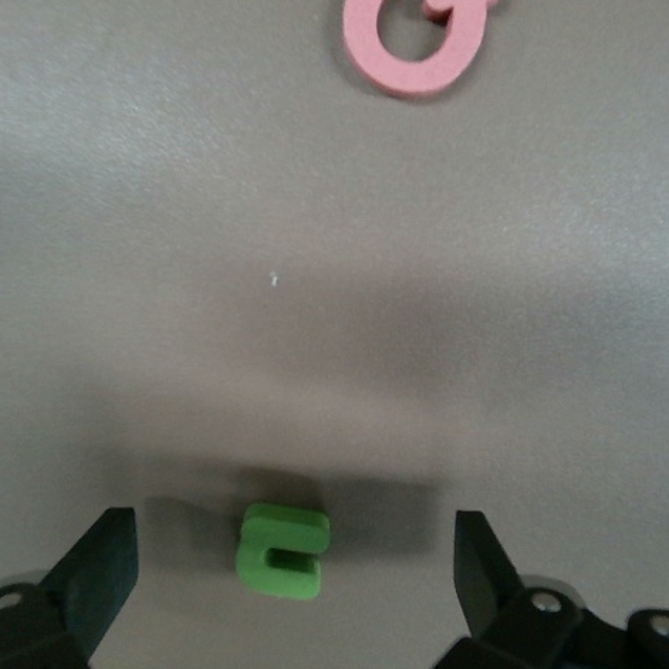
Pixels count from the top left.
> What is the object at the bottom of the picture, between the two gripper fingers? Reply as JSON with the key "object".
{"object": "green letter"}
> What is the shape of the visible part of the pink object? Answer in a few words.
A rounded, open curve
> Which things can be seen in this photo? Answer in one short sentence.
A pink letter, a green letter and two black gripper fingers are in view on a grey surface.
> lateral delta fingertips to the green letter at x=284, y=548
Left by 2mm
